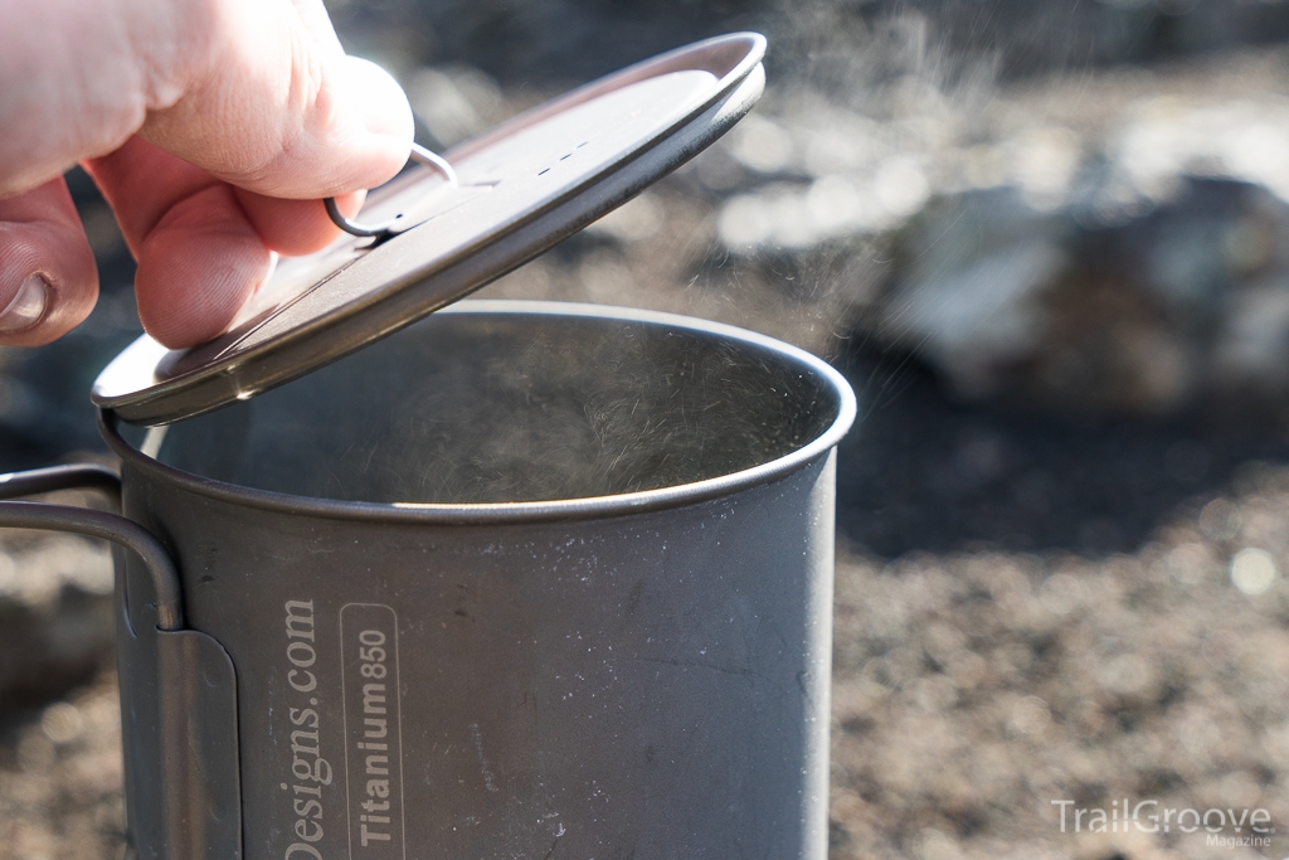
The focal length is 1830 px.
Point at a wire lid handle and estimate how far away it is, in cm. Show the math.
Pixel: (389, 226)
Opposite edges: (340, 228), (446, 159)
Apparent span = √((446 − 340)² + (228 − 159)²) = 126 px
Actual span ≈ 1.9 cm
Distance = focal length × actual span / apparent span = 1830 × 1.9 / 126 = 27.6 cm
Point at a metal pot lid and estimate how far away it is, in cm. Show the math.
Pixel: (452, 229)
Opposite edges: (122, 416), (762, 54)
Apparent span = √((762 − 122)² + (416 − 54)²) = 735 px
Actual span ≈ 9.5 cm
Distance = focal length × actual span / apparent span = 1830 × 9.5 / 735 = 23.7 cm
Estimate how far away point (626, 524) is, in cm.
22.3
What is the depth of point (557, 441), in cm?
32.5
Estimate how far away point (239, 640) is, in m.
0.231
